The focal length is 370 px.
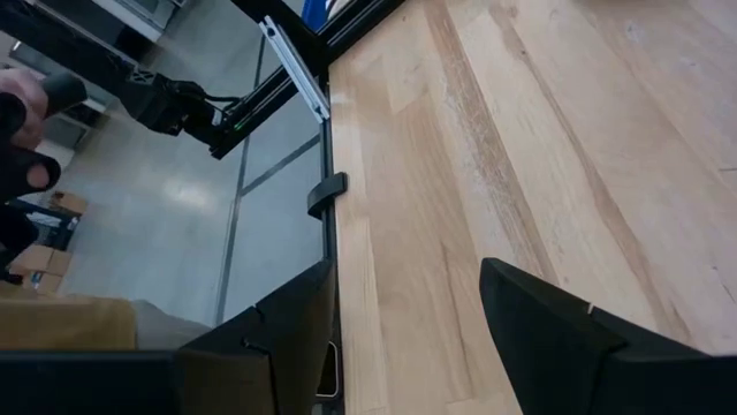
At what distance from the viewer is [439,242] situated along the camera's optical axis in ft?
0.98

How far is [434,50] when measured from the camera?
40.0cm

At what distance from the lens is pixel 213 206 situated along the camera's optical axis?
2.63 meters

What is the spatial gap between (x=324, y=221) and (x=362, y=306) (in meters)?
0.12

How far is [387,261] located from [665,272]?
19.4cm

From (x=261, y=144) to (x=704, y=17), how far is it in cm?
250.7

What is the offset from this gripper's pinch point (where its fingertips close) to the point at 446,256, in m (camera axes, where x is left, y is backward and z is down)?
(-0.049, -0.182, 0.018)

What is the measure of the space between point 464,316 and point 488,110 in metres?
0.17

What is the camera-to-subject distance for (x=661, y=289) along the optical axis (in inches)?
7.71

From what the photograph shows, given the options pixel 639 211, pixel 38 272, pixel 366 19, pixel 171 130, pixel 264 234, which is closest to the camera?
pixel 639 211

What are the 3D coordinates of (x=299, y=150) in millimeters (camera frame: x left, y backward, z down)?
(407, -2163, -345)

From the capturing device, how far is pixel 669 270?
0.646ft

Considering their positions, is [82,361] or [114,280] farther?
[114,280]

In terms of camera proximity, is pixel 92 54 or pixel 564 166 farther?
pixel 92 54

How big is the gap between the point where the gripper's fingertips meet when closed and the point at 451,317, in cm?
17.6

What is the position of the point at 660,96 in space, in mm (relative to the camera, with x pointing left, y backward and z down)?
(-184, -233, -72)

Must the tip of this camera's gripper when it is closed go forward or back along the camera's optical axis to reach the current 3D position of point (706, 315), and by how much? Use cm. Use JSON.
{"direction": "forward", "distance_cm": 7.2}

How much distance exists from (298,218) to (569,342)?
6.135ft

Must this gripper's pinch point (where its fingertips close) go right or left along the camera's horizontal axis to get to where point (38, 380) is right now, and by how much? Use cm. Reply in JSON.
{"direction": "left", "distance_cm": 4.2}

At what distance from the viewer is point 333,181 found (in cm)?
41.3

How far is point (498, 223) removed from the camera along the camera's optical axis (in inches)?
10.78

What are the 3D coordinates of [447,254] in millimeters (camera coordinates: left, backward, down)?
(-61, -291, 35)

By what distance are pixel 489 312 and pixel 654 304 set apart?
15.7cm

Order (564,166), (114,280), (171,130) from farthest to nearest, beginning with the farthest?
1. (114,280)
2. (171,130)
3. (564,166)

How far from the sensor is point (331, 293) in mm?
96

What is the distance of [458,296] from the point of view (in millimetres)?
271

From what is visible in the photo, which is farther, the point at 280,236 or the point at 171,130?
the point at 280,236
